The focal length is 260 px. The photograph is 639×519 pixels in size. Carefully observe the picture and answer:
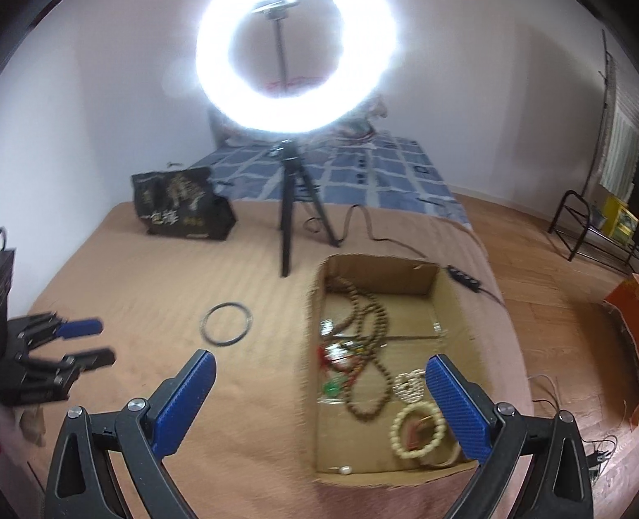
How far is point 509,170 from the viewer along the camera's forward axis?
4.273ft

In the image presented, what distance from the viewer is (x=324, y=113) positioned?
278mm

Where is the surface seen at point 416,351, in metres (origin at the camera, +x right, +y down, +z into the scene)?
(0.119, 0.111, 0.281)

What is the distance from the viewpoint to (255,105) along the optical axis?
0.964 ft

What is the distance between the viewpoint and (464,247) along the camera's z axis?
0.47m

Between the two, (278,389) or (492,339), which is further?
(492,339)

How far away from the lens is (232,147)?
42.84 inches

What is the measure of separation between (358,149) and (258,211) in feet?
2.21

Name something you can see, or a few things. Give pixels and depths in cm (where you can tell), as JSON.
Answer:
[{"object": "loose pearl", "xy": [344, 470], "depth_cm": 17.1}, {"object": "cardboard box", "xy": [313, 387]}, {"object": "wooden floor", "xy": [564, 304]}, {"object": "cream bead bracelet", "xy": [418, 431]}, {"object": "white bead string", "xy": [408, 383]}, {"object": "black tripod", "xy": [289, 206], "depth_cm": 37.0}]

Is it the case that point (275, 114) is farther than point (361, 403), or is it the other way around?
point (275, 114)

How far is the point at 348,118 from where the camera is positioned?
96.1cm

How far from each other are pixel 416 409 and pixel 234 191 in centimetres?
65.3

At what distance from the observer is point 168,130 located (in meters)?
0.75

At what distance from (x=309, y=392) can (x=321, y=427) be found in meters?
0.05

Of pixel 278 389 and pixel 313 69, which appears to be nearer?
pixel 278 389

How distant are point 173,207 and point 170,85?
0.66 m

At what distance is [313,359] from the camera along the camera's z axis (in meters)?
0.24

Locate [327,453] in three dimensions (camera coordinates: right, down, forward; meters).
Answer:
(0.008, 0.183, 0.190)
